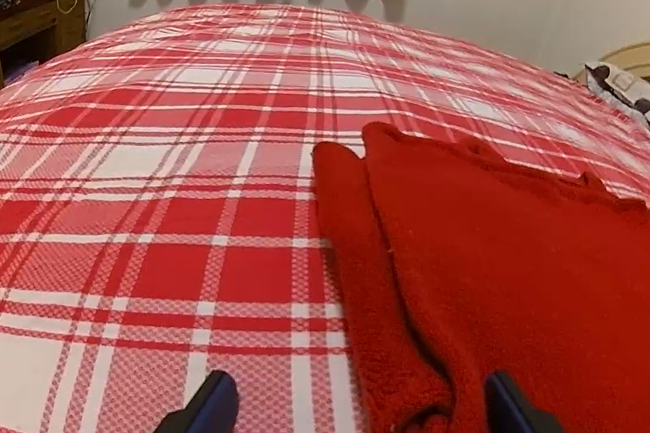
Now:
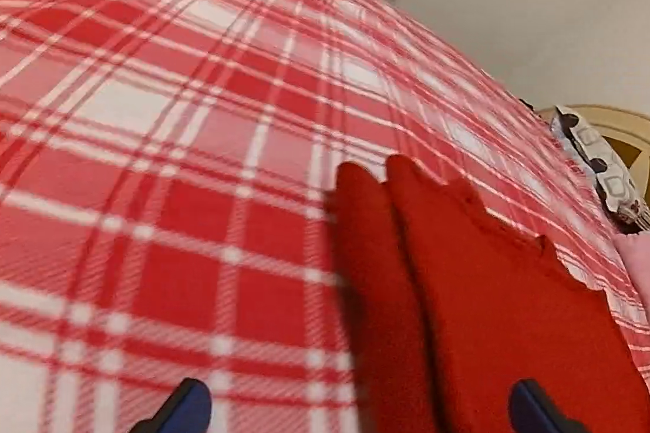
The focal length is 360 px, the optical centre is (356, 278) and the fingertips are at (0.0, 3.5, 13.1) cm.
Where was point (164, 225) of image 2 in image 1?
[162, 231]
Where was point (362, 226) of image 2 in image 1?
[334, 191]
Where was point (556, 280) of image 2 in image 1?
[605, 212]
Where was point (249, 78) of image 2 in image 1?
[239, 113]
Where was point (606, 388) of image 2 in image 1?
out of view
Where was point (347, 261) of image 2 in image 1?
[323, 224]
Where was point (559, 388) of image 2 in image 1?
[620, 310]
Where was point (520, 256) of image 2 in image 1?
[553, 193]
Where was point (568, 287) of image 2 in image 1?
[624, 218]
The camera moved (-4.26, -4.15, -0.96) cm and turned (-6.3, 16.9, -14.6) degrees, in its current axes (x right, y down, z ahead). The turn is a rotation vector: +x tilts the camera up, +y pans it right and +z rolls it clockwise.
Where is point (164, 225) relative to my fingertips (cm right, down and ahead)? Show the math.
Match in image 1: (162, 231)
Lens distortion: large, but it has little effect on this depth
Without the rotation = (162, 231) rotated by (6.3, -16.9, 14.6) degrees = (16, 96)
Parallax in x = 16 − 164 = -148 px
Pixels from centre = 16 − 356 = -340 px
Depth = (focal length × move right − pixels from centre × move ahead) / parallax = (360 × (-4.26) − (-340) × (-0.96)) / (-148) = (-1533.6 − 326.4) / (-148) = -1860 / (-148) = 12.6 cm
Right of the camera ≈ -7.5 cm
Down from the camera ≈ -2.1 cm
Offset = (right, down, depth) − fingertips = (-7.5, -2.1, 12.6) − (0.0, 3.5, 13.1) = (-7.5, -5.6, -0.5) cm
If I closed now, would that point be between the fingertips? no
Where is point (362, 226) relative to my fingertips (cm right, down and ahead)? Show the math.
Match in image 1: (334, 191)
Lens distortion: small
Without the rotation = (334, 191) rotated by (6.3, -16.9, 14.6) degrees = (251, 124)
Parallax in x = 251 − 362 = -111 px
Pixels from centre = 251 − 356 = -105 px
Depth = (focal length × move right − pixels from centre × move ahead) / parallax = (360 × (-4.26) − (-105) × (-0.96)) / (-111) = (-1533.6 − 100.8) / (-111) = -1634.4 / (-111) = 14.7 cm
Right of the camera = (x − centre x) × depth / focal length = (362 − 356) × 14.7 / 360 = 0.2 cm
Down from the camera = (y − centre y) × depth / focal length = (226 − 278) × 14.7 / 360 = -2.1 cm
Offset = (right, down, depth) − fingertips = (0.2, -2.1, 14.7) − (0.0, 3.5, 13.1) = (0.2, -5.6, 1.6) cm
If I closed now, would that point be between the fingertips? no
